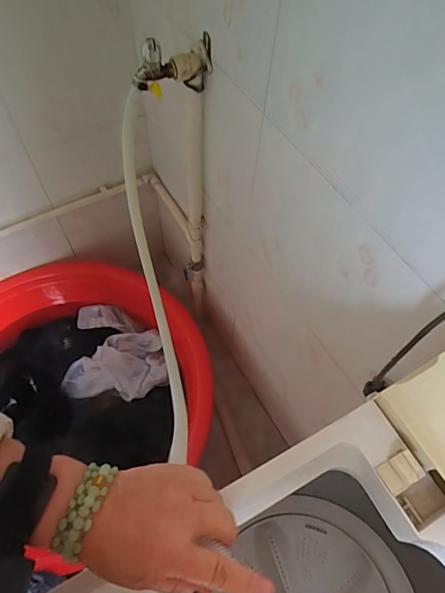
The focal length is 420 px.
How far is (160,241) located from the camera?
4.527 feet

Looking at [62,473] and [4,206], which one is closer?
[62,473]

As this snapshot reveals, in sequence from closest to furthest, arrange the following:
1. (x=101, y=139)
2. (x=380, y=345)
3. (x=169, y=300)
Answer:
(x=380, y=345), (x=101, y=139), (x=169, y=300)

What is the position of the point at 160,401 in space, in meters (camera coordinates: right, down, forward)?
(-0.173, 0.294, 1.170)

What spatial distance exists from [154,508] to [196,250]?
2.744 ft

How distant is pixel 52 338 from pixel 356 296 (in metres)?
0.996

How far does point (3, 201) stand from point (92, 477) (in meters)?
0.913

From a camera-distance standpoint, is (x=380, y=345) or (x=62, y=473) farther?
(x=380, y=345)

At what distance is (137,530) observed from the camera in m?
0.294

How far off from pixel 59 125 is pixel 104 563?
94.4cm

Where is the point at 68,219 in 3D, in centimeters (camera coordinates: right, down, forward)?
(-41.9, -20.8, 113.8)

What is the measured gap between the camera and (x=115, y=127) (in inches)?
40.08

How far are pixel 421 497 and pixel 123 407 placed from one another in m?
0.912

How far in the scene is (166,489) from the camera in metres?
0.318

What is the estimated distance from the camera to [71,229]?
117.9 cm

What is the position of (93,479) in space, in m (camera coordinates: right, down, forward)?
(-0.099, 0.139, 0.319)

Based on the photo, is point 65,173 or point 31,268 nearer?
point 65,173

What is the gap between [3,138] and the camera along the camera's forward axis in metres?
0.933

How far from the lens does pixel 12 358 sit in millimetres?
1230

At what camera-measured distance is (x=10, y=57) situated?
2.881 ft

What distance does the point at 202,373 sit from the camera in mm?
1131

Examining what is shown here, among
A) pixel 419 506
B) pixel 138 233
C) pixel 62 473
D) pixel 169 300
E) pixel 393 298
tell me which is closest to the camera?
pixel 62 473

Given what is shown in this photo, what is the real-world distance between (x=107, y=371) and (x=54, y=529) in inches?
36.64
